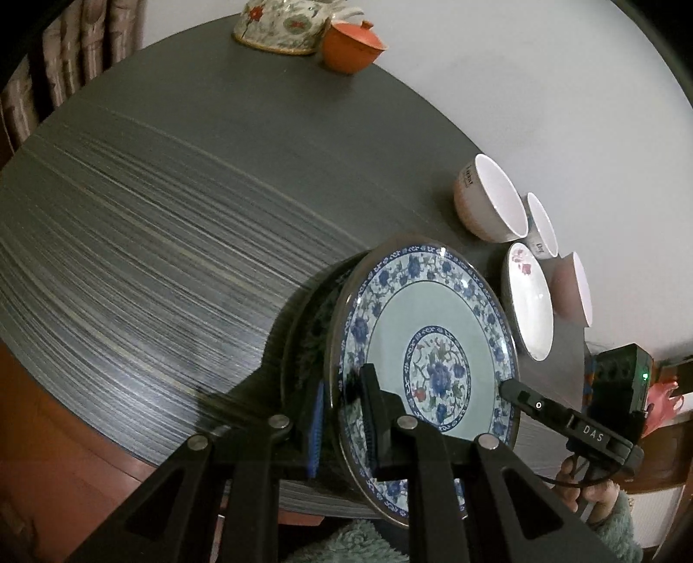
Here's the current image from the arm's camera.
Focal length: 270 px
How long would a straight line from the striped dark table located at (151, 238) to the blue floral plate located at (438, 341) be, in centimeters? roughly 20.3 centimeters
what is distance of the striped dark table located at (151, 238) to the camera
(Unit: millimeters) I'd say 135 millimeters.
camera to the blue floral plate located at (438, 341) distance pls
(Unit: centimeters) It's 17.5 centimeters away.
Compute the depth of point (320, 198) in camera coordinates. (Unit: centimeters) It's about 20.5 centimeters away.
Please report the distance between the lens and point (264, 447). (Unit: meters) Roughly 0.063 meters.
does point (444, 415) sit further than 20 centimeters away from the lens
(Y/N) N
